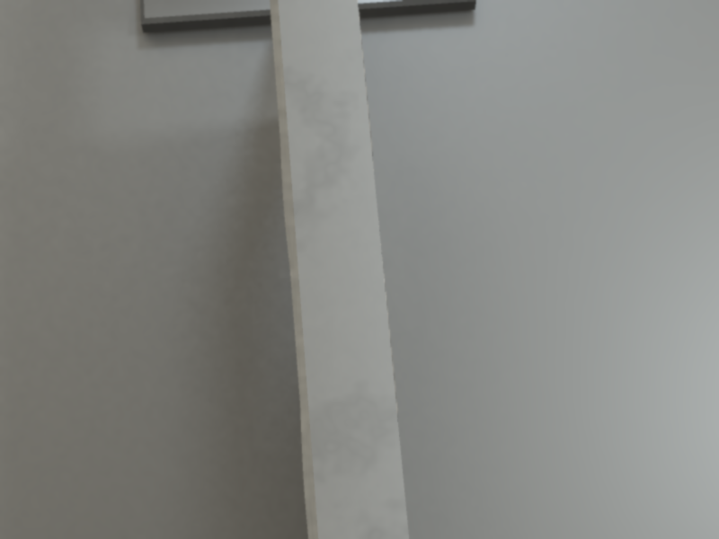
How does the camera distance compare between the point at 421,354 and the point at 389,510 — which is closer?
the point at 389,510

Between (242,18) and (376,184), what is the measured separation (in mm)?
105

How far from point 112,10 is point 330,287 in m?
0.296

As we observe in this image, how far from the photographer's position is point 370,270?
533 mm

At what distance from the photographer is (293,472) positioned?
2.250 feet

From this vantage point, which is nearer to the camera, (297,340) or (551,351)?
(297,340)

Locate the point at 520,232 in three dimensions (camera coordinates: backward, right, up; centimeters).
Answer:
(-72.8, 7.4, 1.7)

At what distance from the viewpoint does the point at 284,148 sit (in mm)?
584

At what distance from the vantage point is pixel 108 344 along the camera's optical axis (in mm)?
707

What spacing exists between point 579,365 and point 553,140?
0.363ft

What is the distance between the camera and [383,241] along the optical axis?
0.726 meters

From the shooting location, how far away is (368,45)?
765 mm

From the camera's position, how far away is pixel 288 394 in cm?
69.9

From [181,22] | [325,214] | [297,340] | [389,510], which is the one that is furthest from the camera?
[181,22]

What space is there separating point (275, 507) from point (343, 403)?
17.8cm

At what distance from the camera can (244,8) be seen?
758mm

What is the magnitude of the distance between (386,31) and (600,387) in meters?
0.202

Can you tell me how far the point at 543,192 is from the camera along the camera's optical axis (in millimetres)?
736

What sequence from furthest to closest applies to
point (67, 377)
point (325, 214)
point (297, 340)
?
point (67, 377) > point (297, 340) > point (325, 214)

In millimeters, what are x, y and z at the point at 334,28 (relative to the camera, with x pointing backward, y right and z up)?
(-567, -9, 86)

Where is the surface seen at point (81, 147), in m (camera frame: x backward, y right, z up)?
(-0.743, -0.129, 0.057)

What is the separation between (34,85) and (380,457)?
1.080 feet
